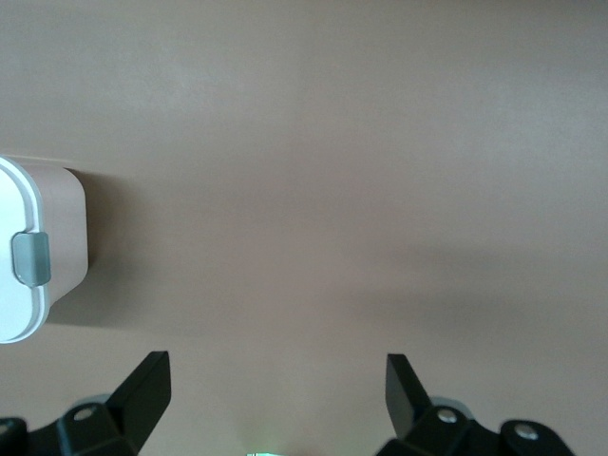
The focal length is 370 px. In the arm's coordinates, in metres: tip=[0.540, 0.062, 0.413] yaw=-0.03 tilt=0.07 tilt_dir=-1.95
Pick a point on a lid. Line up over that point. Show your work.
Lid: at (24, 239)
Going straight down, the gripper lands at: (303, 219)
Gap right in the picture ≈ -0.319 m
Gap up in the picture ≈ 0.003 m
Picture right, in the arm's axes = (cos(yaw), sin(yaw)) = (cos(-0.03), sin(-0.03)) = (1.000, -0.030)
Picture up, in the arm's axes = (-sin(yaw), cos(yaw)) = (0.030, 1.000)
Move = gap right × picture right + gap up × picture up = -0.319 × (1.000, -0.030) + 0.003 × (0.030, 1.000) = (-0.319, 0.013) m
Goal = tip + move = (0.540, 0.062) + (-0.319, 0.013) = (0.221, 0.075) m
Distance to move = √((-0.319)² + 0.013²) = 0.319 m
Lined up already (within 0.02 m)? 0.319 ≥ 0.02, so no
